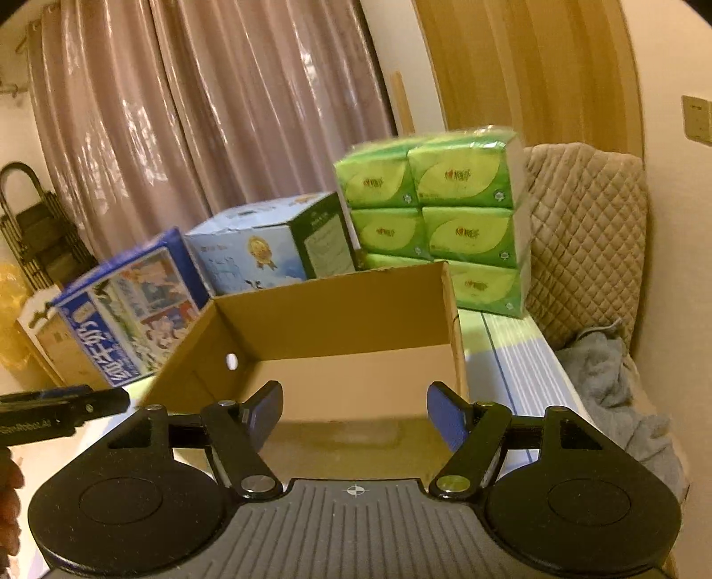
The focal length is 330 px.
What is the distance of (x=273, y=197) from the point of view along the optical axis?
141.6 cm

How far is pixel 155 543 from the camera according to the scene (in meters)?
0.036

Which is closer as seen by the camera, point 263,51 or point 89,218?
point 263,51

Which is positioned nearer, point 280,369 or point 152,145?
point 280,369

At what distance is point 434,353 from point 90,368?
1.276m

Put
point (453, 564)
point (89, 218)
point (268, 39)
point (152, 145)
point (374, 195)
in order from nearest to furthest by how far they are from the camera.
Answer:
point (453, 564), point (374, 195), point (268, 39), point (152, 145), point (89, 218)

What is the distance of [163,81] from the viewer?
1021mm

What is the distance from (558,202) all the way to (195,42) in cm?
144.9

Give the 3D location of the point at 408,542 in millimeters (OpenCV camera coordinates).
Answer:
(8, 37, 43)

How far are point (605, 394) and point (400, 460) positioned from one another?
22.18 inches

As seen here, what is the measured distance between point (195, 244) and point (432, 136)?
0.429 metres

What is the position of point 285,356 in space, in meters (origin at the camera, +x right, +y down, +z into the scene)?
(-0.107, 0.074, 0.497)

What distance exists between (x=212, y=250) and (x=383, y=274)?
0.311 meters

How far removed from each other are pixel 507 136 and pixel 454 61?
24.8cm

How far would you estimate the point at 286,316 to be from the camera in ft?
1.465

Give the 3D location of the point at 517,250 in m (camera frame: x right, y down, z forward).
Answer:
(0.202, -0.073, 0.379)

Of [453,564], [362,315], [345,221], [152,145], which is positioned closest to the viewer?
[453,564]

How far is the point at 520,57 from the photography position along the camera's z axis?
0.416 m

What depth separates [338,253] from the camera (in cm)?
50.3

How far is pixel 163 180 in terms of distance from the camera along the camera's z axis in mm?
1293

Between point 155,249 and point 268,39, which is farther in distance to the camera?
point 268,39

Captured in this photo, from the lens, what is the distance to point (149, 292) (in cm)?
47.7

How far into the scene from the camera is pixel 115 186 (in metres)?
1.273
